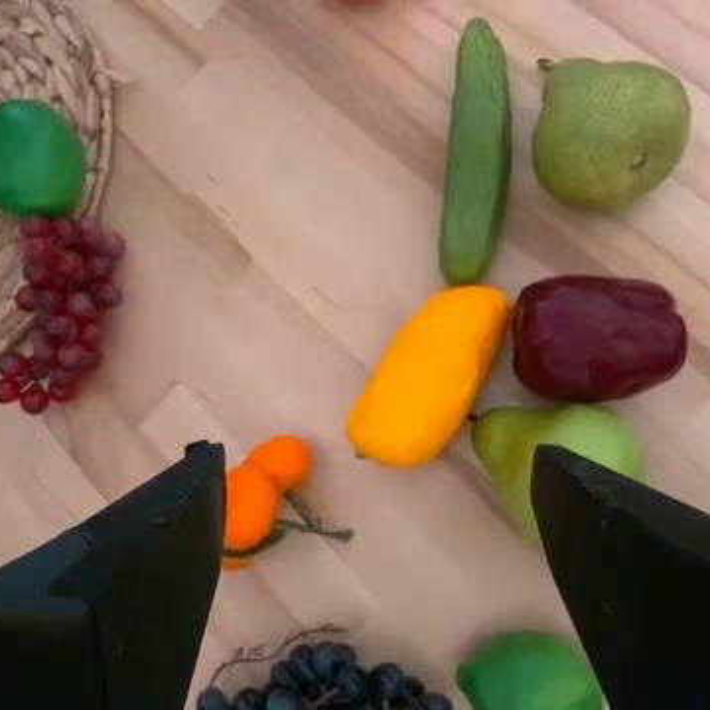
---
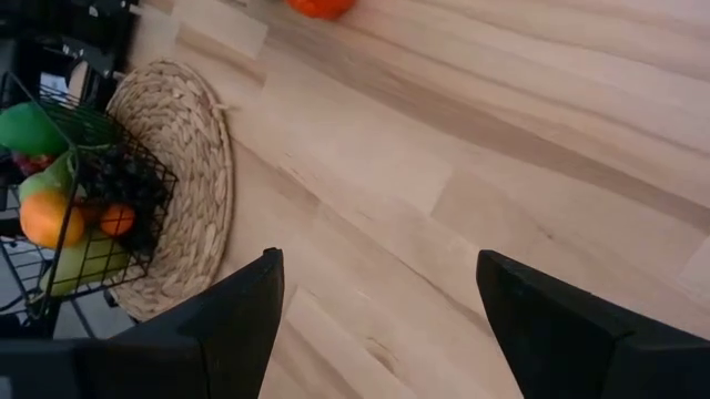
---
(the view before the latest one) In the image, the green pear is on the right.
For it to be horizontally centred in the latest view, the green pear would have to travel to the right.
